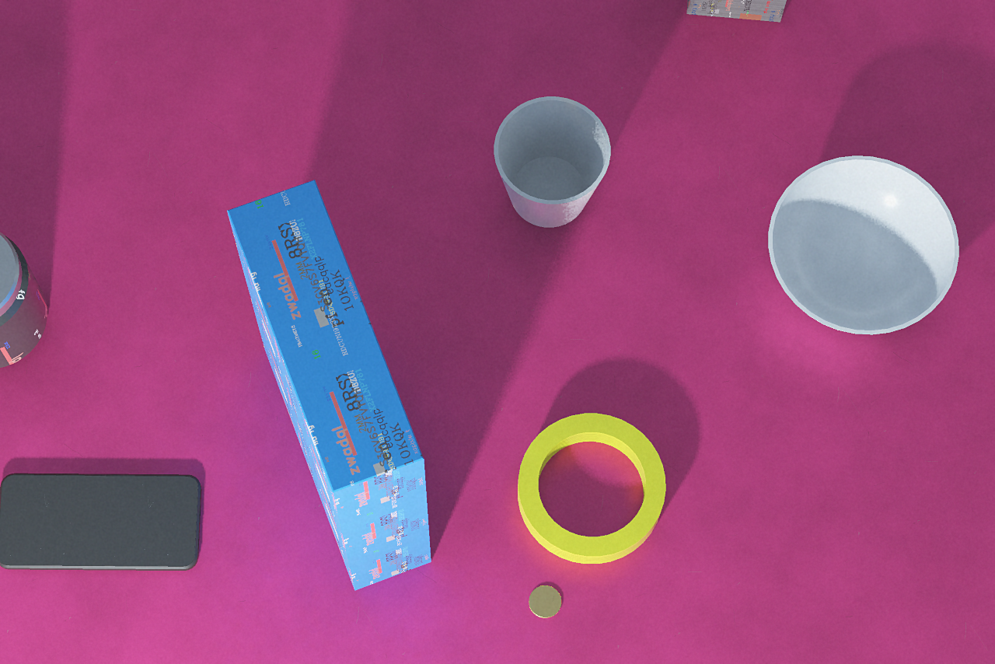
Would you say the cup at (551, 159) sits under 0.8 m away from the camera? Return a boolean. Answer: false
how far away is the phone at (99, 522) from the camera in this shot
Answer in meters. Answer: about 1.62 m
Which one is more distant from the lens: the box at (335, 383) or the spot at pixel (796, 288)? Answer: the spot at pixel (796, 288)
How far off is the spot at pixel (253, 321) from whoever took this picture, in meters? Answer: about 1.68 m
